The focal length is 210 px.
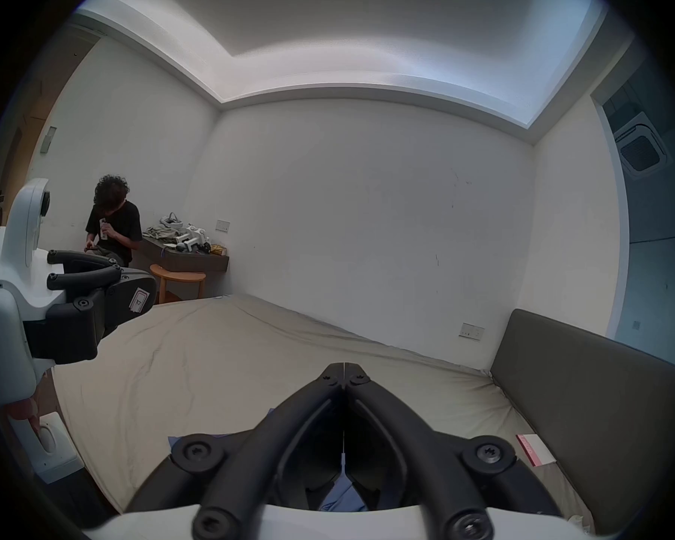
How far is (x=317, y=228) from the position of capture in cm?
151.6

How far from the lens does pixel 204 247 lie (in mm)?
1513

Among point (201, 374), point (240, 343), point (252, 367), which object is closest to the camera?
point (201, 374)

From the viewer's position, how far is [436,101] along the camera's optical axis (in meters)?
1.177

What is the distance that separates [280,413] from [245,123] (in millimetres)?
2506

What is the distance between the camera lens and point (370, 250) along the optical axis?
1.415 m

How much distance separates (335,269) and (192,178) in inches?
78.83

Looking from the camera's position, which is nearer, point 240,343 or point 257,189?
point 240,343

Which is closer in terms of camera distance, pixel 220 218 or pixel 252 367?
pixel 252 367

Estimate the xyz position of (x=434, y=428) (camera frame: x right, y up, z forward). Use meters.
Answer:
(0.353, -0.581, 0.580)

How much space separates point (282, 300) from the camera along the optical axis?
1585 mm

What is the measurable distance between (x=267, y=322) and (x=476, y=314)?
4.456 ft

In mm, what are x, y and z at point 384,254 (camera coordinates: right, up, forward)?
(311, 102, 1391)

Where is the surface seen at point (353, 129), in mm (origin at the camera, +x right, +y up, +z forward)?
(121, 1118, 1451)

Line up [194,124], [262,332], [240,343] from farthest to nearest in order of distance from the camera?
[194,124]
[262,332]
[240,343]

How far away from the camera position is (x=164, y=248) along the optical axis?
118.2 centimetres

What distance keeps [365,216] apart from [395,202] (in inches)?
8.92

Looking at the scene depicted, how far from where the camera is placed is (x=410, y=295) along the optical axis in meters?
1.343

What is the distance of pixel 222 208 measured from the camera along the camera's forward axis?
1.773 m

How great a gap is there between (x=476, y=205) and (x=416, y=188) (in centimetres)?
44.3

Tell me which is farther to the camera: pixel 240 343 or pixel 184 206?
pixel 184 206

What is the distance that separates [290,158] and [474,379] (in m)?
2.102

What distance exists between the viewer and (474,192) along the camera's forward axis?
48.16 inches
